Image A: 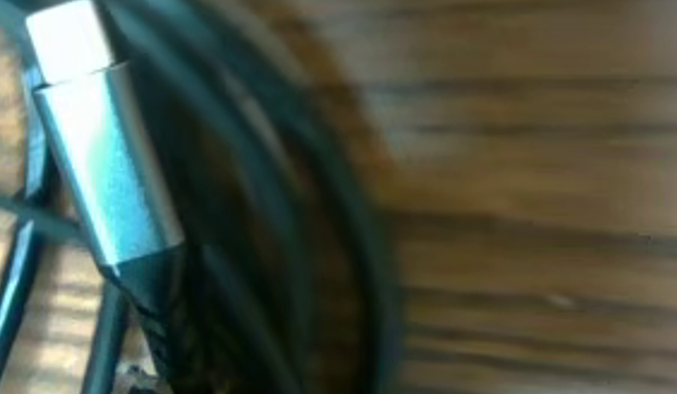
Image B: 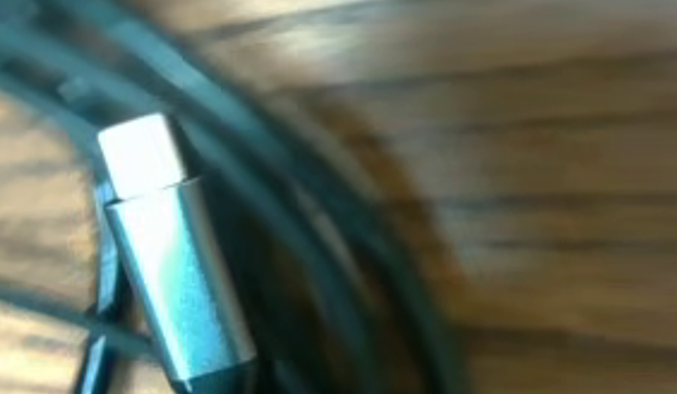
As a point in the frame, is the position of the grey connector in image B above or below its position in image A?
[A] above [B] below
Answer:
B
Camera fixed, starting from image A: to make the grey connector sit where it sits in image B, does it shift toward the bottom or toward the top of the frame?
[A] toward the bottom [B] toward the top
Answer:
A
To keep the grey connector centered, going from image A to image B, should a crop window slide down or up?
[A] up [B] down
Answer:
B
